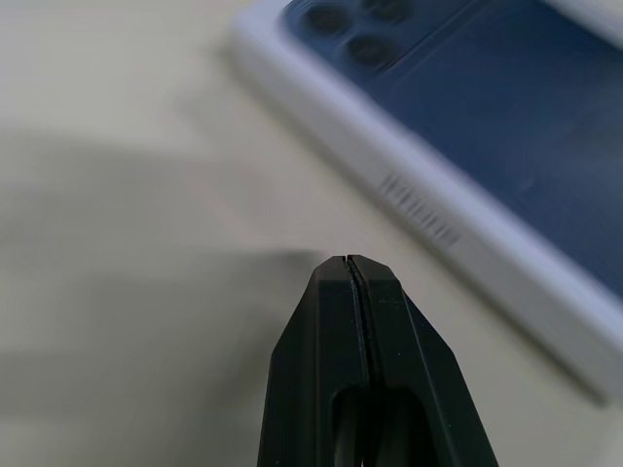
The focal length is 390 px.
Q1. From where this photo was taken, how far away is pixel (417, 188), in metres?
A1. 0.098m.

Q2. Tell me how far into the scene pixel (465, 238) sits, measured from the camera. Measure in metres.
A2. 0.096m.

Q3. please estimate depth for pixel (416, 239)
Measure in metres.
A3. 0.104m.

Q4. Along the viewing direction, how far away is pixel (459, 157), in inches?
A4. 4.0in.

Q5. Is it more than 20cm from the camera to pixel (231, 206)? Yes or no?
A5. No.

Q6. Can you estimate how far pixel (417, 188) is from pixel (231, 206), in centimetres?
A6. 4.9cm.

